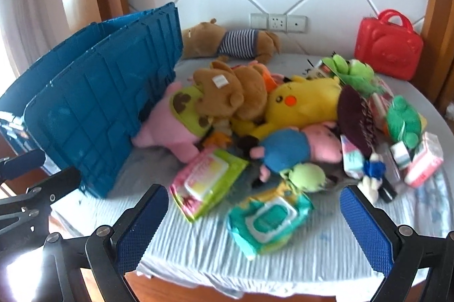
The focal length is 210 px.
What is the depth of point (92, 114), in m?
0.297
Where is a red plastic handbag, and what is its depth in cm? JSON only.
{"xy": [389, 47], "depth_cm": 68.3}
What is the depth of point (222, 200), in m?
0.406
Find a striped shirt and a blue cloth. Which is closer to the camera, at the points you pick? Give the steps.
Striped shirt: pixel (237, 44), depth ≈ 80.2 cm
Blue cloth: pixel (286, 146), depth ≈ 41.0 cm
Comparison: 41.0 < 80.2
Answer: blue cloth
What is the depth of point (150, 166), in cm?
46.6
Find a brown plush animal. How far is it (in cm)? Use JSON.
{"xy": [207, 40], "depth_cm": 79.7}
